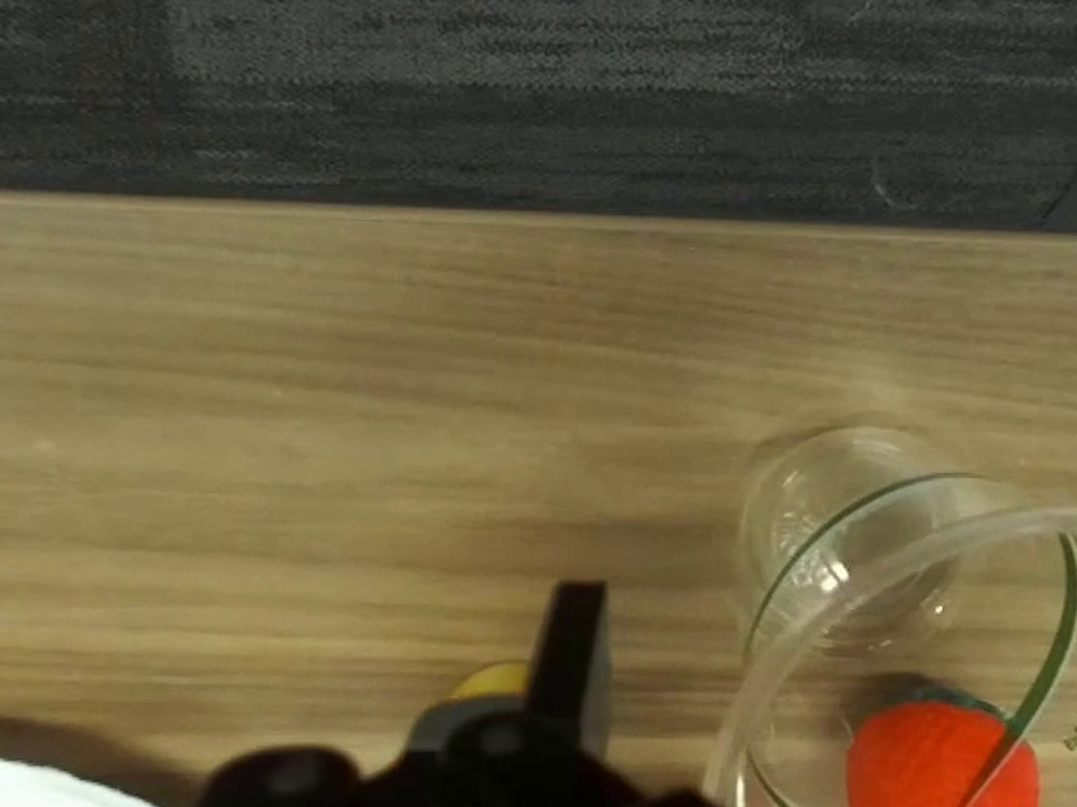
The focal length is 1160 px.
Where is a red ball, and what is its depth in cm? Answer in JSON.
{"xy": [927, 739], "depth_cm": 25.6}
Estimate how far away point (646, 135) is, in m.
1.319
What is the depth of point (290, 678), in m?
0.266
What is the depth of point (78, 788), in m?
0.246
